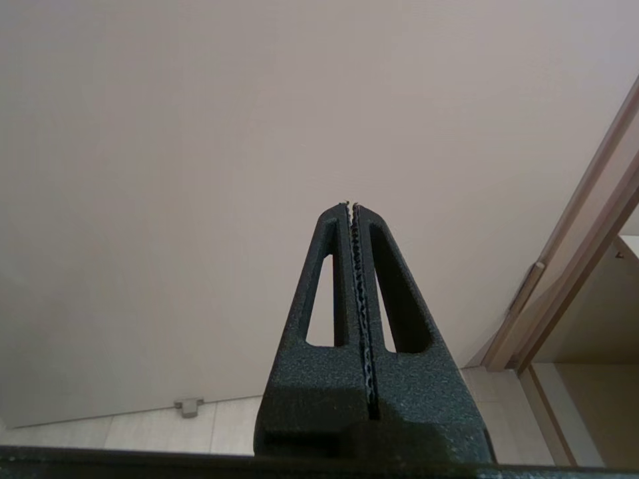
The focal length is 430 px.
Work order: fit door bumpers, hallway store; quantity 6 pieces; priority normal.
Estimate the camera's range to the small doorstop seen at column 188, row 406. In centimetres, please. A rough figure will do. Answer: approximately 71 centimeters
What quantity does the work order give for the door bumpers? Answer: 6 pieces
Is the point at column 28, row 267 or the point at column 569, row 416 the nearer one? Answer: the point at column 28, row 267
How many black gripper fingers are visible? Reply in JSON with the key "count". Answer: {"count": 2}
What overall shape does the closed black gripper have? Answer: Tapered, roughly triangular
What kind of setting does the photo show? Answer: Indoors, beside a large pale panel
